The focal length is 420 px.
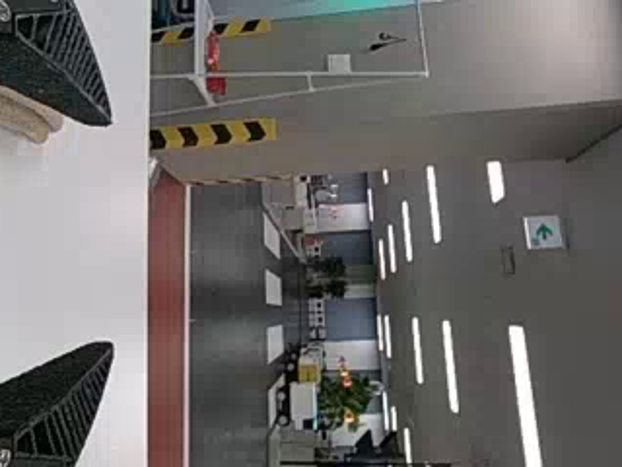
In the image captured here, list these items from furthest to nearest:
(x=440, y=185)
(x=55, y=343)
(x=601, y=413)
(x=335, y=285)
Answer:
1. (x=335, y=285)
2. (x=440, y=185)
3. (x=601, y=413)
4. (x=55, y=343)

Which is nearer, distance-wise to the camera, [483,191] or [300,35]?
[300,35]

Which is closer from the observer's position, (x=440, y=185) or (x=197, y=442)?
(x=197, y=442)

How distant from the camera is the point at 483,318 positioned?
16.029ft

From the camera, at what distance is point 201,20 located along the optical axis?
2070 mm

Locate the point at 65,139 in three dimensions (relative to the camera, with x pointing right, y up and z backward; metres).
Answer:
(-0.249, 0.096, -0.408)

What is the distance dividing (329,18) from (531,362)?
3.226m

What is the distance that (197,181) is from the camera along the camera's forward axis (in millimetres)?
2994

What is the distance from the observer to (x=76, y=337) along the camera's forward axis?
0.413 metres

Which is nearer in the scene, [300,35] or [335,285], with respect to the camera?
[300,35]

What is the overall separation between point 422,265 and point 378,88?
598.5cm

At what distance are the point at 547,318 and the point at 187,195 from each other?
2963mm

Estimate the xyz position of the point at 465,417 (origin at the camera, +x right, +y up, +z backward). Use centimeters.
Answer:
(200.2, -239.3, -563.4)

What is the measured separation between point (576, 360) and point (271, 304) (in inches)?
193.59

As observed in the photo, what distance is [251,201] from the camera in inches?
232.63

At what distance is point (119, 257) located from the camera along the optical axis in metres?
0.510

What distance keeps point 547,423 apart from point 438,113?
2.771 m

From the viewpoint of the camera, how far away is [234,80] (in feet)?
7.679

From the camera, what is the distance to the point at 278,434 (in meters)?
6.812

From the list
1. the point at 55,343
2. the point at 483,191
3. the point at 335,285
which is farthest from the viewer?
the point at 335,285

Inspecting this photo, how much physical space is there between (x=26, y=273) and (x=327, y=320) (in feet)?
36.753

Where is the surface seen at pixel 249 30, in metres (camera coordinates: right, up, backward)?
(-0.357, 1.181, -2.417)

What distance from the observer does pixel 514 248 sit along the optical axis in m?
3.975
